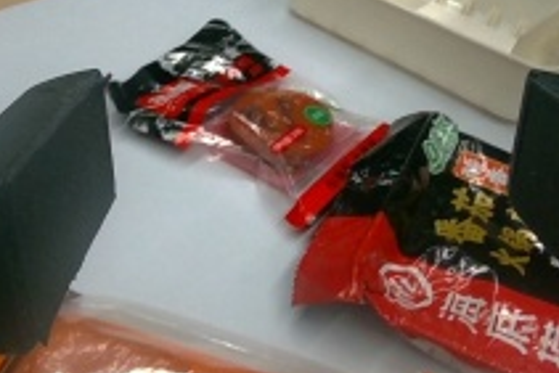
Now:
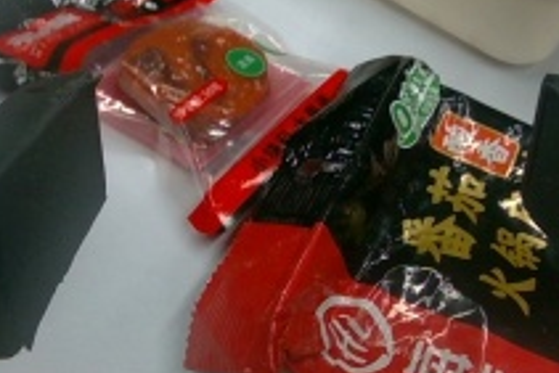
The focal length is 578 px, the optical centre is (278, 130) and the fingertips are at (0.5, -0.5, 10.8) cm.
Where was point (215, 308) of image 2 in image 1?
[311, 267]
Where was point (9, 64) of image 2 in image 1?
[151, 116]
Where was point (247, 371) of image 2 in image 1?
[340, 295]
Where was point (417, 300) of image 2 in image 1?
[447, 268]
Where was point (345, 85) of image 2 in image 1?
[388, 132]
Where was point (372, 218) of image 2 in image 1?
[412, 217]
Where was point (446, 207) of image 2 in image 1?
[465, 213]
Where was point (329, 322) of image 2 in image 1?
[388, 279]
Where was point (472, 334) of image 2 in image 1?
[486, 286]
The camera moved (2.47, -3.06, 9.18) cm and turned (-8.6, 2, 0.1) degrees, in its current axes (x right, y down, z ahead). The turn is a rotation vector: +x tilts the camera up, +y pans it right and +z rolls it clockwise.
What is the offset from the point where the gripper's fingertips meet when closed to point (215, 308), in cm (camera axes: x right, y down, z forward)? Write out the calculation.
Match in image 1: (311, 267)
Lens distortion: small
With the camera's turn undone = (311, 267) rotated by (8.6, -2, -0.1) degrees = (290, 178)
Parallax in y = 178 − 308 = -130 px
Pixels from centre = 178 − 130 = 48 px
Depth = (focal length × move down − pixels from centre × move ahead) ÷ parallax = (578 × (-3.06) − 48 × 9.18) ÷ (-130) = (-1768.68 − 440.64) ÷ (-130) = -2209.32 ÷ (-130) = 17.0 cm
Right of the camera = (x − centre x) × depth ÷ focal length = (215 − 278) × 17.0 ÷ 578 = -1.9 cm
Down from the camera = (y − centre y) × depth ÷ focal length = (308 − 130) × 17.0 ÷ 578 = 5.2 cm
Offset = (right, down, depth) − fingertips = (-1.9, 5.2, 17.0) − (0.5, -0.5, 10.8) = (-2.4, 5.7, 6.2) cm
Is that point where the fingertips would close? no
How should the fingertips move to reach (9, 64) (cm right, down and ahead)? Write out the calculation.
Match in image 1: (151, 116)
Lens distortion: small
With the camera's turn undone = (151, 116) rotated by (8.6, -2, -0.1) degrees = (127, 28)
Parallax in x = 127 − 9 = 118 px
Pixels from centre = 127 − 278 = -151 px
Depth = (focal length × move right − pixels from centre × move ahead) ÷ parallax = (578 × 2.47 − (-151) × 9.18) ÷ 118 = (1427.66 − (-1386.18)) ÷ 118 = 2813.84 ÷ 118 = 23.8 cm
Right of the camera = (x − centre x) × depth ÷ focal length = (9 − 278) × 23.8 ÷ 578 = -11.1 cm
Down from the camera = (y − centre y) × depth ÷ focal length = (64 − 130) × 23.8 ÷ 578 = -2.7 cm
Offset = (right, down, depth) − fingertips = (-11.1, -2.7, 23.8) − (0.5, -0.5, 10.8) = (-11.6, -2.2, 13.0) cm
Is that point where the fingertips would close? no
